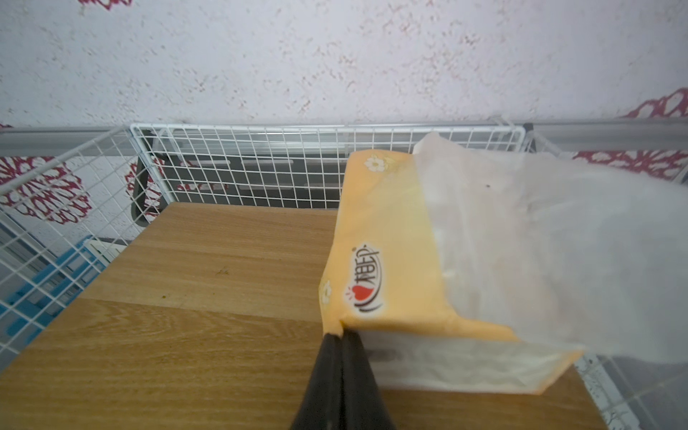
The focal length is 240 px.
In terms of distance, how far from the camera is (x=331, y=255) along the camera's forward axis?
0.353ft

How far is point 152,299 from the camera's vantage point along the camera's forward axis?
154mm

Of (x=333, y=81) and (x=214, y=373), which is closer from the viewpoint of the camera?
(x=214, y=373)

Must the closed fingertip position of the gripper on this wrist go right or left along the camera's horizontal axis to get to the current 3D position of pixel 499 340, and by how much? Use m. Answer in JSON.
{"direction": "right", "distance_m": 0.054}

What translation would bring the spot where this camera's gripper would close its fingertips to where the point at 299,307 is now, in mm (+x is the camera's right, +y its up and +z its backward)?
(-26, -5, -53)

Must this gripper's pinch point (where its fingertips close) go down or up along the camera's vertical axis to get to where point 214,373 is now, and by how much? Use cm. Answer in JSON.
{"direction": "down", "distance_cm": 2.7}

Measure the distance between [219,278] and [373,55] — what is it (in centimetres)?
27.5

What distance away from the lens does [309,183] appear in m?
0.340

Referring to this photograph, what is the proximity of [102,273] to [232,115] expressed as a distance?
0.234 metres

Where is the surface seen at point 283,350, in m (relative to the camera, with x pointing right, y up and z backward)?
(-0.031, -0.070, -0.130)

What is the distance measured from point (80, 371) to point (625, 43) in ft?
1.779

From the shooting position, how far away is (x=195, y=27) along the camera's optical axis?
0.900 ft

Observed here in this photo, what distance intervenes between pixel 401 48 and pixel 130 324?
0.338 m

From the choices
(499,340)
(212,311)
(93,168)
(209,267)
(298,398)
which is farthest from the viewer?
(93,168)

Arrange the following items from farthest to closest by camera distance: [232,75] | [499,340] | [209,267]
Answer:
[232,75] > [209,267] > [499,340]

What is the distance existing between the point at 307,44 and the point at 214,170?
20.2 centimetres

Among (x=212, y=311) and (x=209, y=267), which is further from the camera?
(x=209, y=267)

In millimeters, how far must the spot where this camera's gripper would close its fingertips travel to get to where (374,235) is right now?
45

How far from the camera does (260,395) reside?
11.5cm

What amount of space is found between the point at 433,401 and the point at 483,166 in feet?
0.385

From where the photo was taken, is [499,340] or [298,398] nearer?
[499,340]

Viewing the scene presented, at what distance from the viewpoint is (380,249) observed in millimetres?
104

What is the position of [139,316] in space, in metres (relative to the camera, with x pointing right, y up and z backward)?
(-0.122, -0.060, -0.146)

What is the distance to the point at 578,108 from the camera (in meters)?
0.314

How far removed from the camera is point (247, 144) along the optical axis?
336 millimetres

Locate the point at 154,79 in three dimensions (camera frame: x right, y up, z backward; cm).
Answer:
(-24.0, 15.8, -30.9)

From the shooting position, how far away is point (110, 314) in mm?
148
